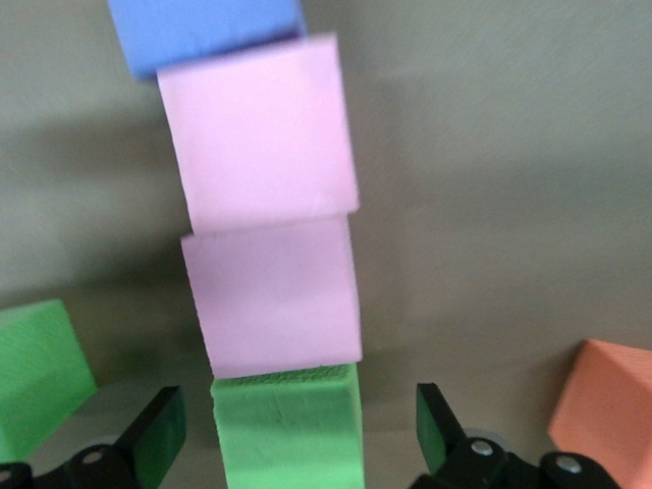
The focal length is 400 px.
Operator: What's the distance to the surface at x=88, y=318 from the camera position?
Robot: Approx. 225 millimeters.
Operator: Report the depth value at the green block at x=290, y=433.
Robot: Approx. 165 millimeters.
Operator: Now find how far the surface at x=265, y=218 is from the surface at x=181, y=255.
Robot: Approx. 90 millimeters.
